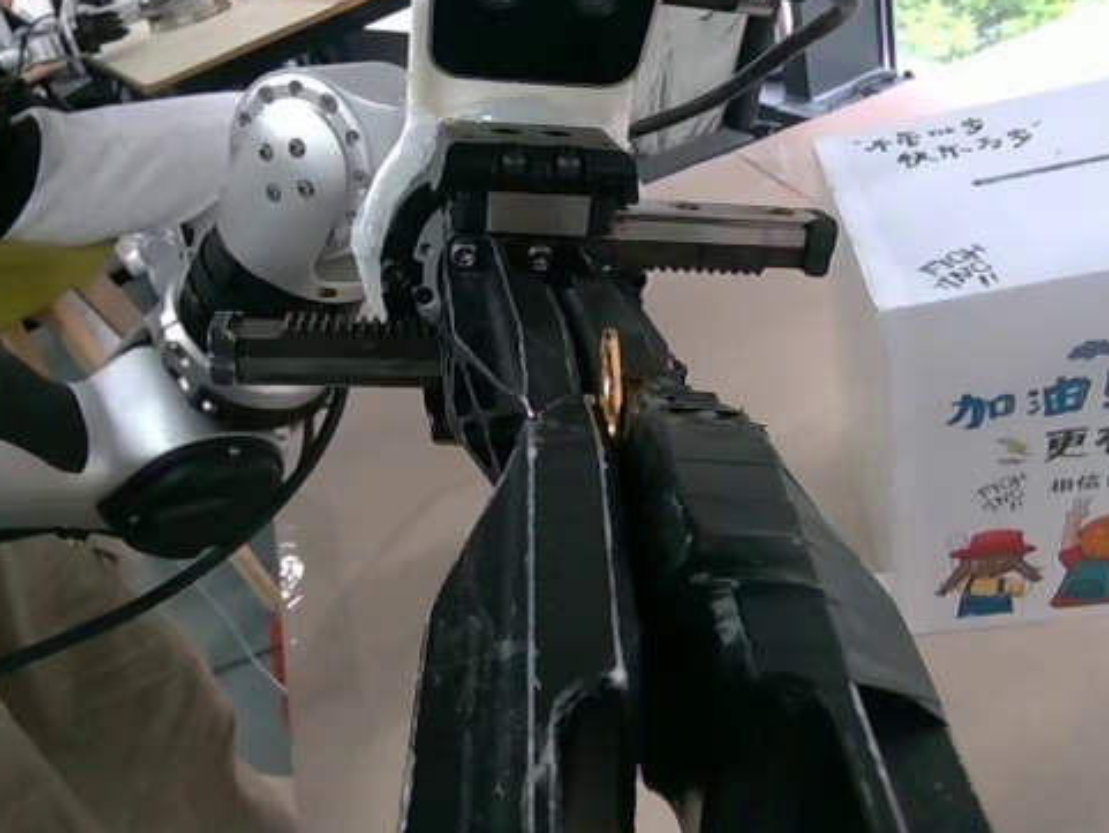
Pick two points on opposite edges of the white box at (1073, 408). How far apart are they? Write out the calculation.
True size ≈ 18.5 cm
Endpoints: (1042, 94), (1094, 613)
Apparent size = √((1094 - 1042)² + (613 - 94)²) = 522 px
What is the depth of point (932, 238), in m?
0.287
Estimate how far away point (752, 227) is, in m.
0.182
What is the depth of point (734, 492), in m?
0.070
